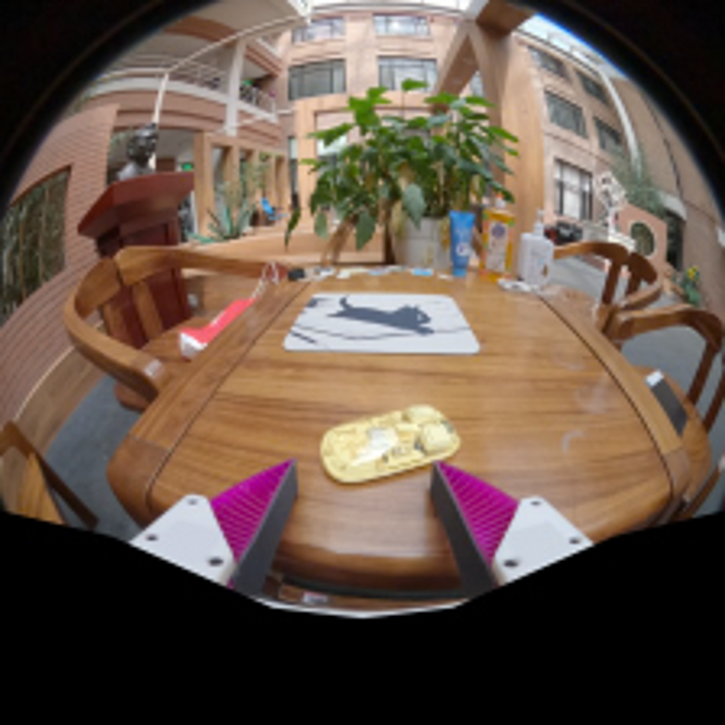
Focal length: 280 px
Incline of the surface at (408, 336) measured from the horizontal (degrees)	1°
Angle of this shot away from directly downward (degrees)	56°
